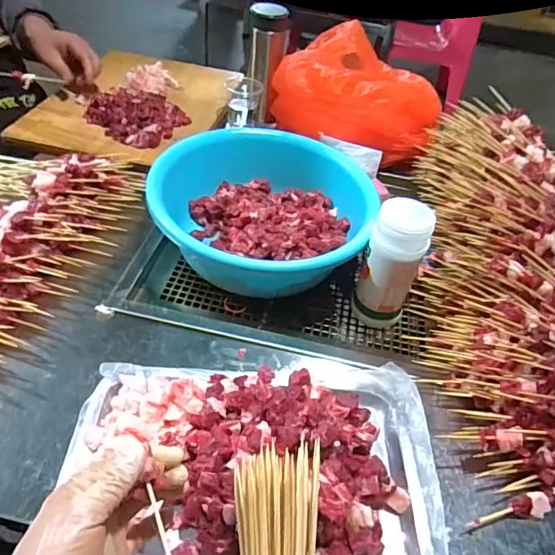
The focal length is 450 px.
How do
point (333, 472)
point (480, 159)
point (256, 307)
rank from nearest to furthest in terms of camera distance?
point (333, 472) → point (480, 159) → point (256, 307)

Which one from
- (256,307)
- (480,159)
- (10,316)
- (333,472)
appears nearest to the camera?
(333,472)

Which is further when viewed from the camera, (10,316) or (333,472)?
(10,316)

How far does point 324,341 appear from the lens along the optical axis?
552 mm

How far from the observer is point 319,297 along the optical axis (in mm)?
735

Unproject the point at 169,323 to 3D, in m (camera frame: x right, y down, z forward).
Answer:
(-0.125, 0.053, 0.524)

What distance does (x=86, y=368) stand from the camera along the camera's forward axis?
47.4cm

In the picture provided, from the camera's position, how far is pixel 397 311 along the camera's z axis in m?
0.572

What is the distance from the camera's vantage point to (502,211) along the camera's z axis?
52.7cm

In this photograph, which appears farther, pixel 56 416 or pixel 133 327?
pixel 133 327

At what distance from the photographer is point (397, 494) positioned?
0.397 metres

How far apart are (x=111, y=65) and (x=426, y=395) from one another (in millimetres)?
903

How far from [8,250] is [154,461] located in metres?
0.356

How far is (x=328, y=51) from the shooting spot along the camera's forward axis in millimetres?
833

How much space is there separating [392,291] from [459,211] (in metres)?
0.156

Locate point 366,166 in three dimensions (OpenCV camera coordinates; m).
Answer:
(0.129, -0.162, 0.660)

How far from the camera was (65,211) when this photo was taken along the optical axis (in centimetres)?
59.3

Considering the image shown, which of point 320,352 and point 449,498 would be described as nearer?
point 449,498

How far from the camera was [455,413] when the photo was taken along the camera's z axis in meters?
0.474

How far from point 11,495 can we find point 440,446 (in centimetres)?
39.3

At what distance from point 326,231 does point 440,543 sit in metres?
0.395

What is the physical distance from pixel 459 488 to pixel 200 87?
0.821 meters

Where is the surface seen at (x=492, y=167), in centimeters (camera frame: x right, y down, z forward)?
(27.0, -13.8, 56.6)
